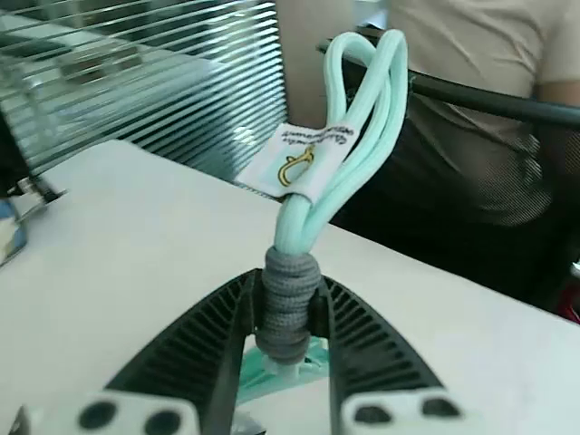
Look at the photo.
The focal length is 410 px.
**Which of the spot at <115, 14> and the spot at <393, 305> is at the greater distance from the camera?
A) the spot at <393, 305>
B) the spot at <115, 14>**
B

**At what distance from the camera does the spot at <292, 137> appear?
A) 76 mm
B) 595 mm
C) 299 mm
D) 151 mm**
D

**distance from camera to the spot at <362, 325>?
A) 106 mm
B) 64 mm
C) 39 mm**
A

